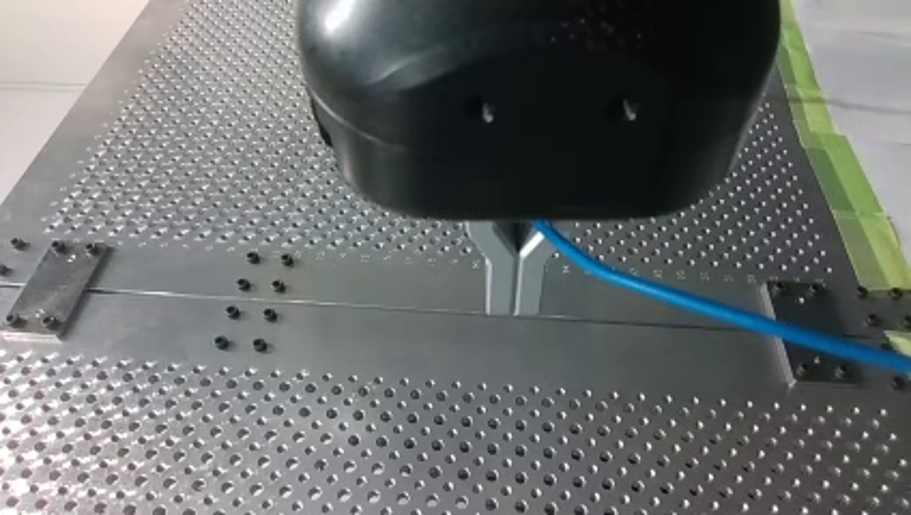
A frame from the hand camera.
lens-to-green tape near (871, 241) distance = 60.2cm
